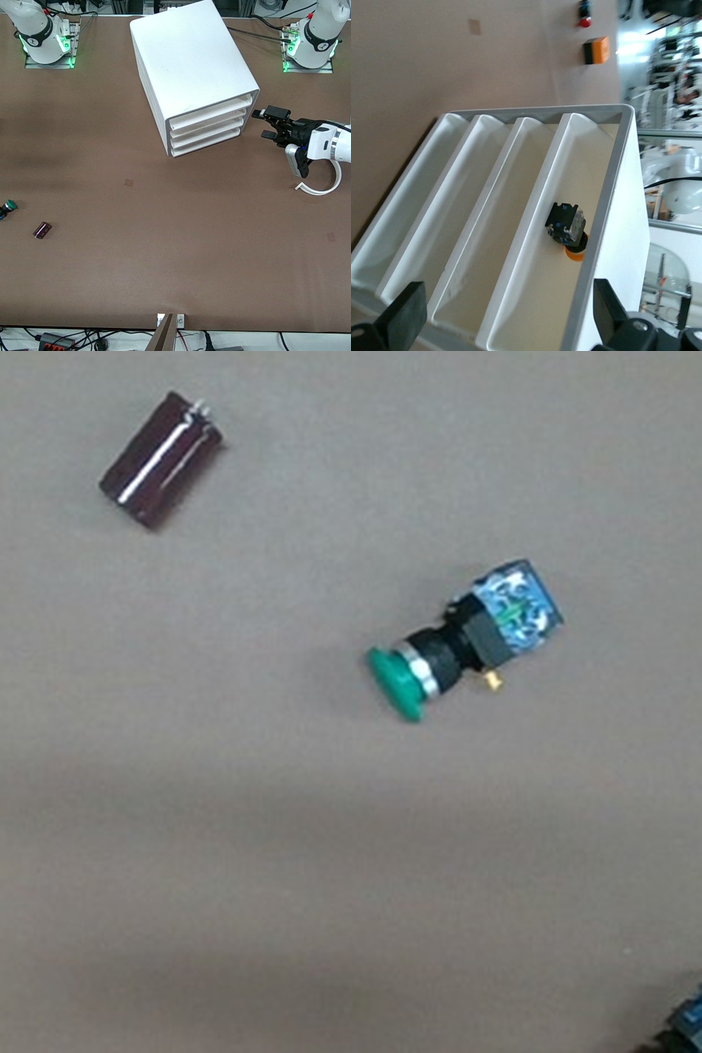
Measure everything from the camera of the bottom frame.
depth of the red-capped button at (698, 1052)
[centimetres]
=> Around 50.2 centimetres
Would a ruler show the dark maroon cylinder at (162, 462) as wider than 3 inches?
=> No
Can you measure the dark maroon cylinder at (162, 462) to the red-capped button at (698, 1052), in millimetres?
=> Around 358 millimetres
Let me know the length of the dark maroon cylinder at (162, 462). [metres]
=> Around 0.054 metres
